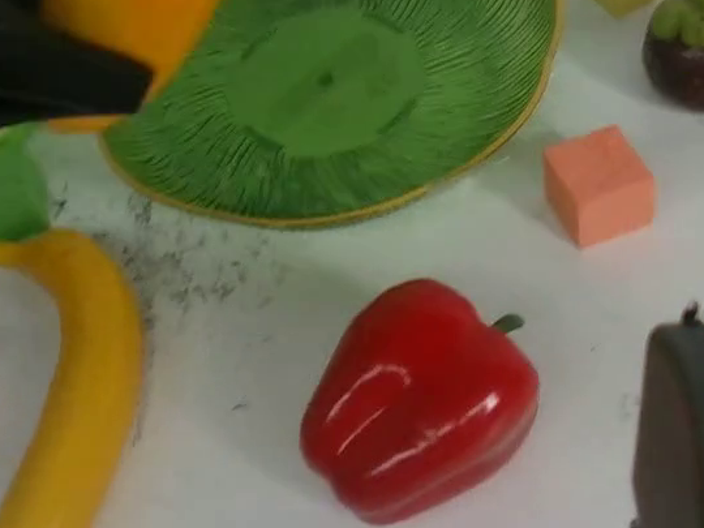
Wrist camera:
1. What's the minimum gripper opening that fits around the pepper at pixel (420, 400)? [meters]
Around 0.084m
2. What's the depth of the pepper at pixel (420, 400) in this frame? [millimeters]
Around 429mm
